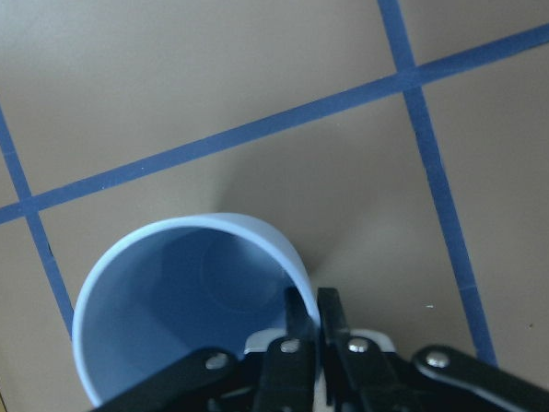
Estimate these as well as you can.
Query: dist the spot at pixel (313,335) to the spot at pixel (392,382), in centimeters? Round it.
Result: approx 4 centimeters
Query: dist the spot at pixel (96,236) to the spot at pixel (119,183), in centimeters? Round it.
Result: approx 4 centimeters
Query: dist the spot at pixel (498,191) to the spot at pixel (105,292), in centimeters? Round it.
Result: approx 19 centimeters
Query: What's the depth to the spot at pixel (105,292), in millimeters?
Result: I'd say 155 millimeters.
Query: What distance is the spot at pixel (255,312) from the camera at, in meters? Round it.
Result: 0.24 meters from the camera.
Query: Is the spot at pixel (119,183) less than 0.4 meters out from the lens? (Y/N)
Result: Y
